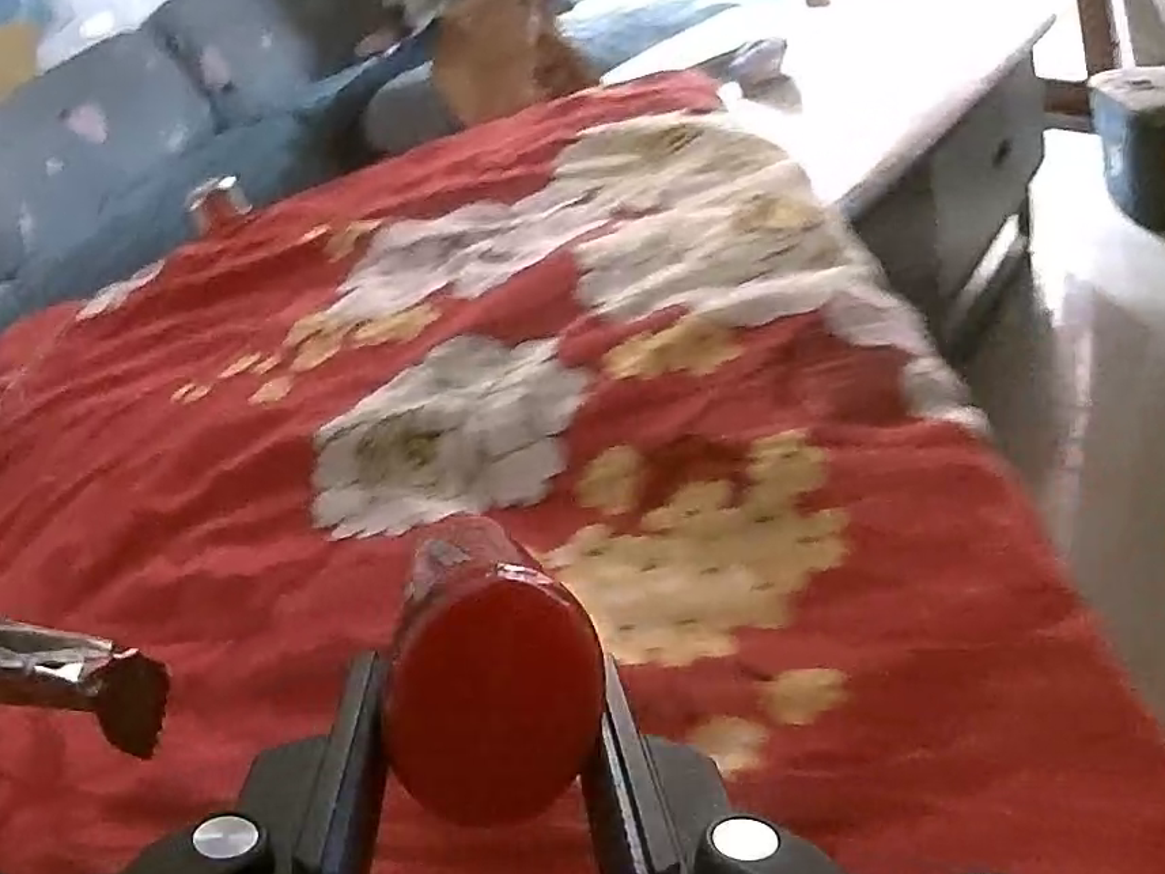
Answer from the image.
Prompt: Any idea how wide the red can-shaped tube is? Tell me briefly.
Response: The estimated width of the red can-shaped tube is 0.027 m.

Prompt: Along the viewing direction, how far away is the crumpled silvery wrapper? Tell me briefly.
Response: Looking through the camera, the crumpled silvery wrapper is about 0.134 m away.

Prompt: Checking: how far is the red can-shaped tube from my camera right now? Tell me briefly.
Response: From the viewpoint of this photo, the red can-shaped tube is 0.097 m away.

